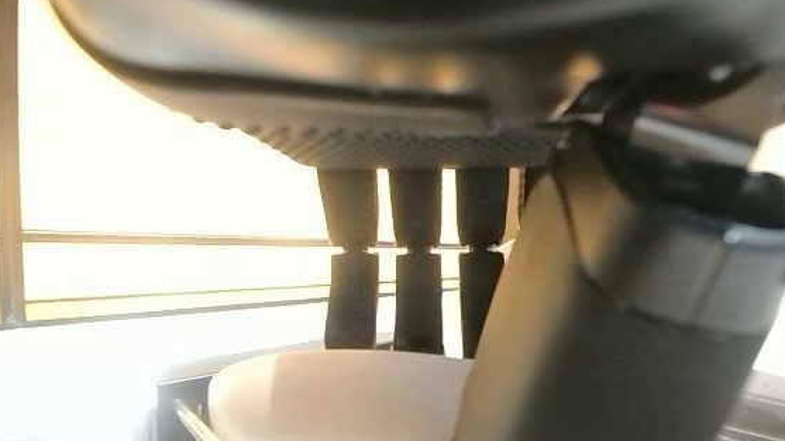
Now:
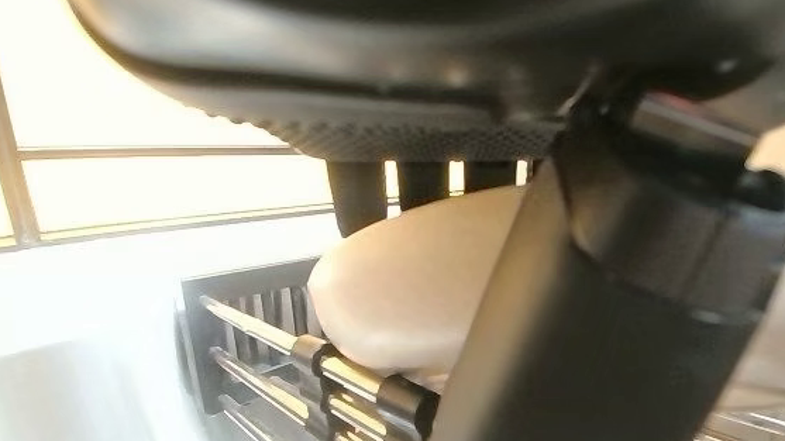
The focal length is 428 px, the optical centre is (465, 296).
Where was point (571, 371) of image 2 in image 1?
on the gripper
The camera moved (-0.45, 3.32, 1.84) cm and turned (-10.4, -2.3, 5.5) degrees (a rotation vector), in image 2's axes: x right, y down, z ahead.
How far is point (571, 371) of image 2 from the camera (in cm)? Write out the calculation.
Same point in image 1: it moves with the camera, so can't triangulate
Depth by eye ≈ 5.7 cm
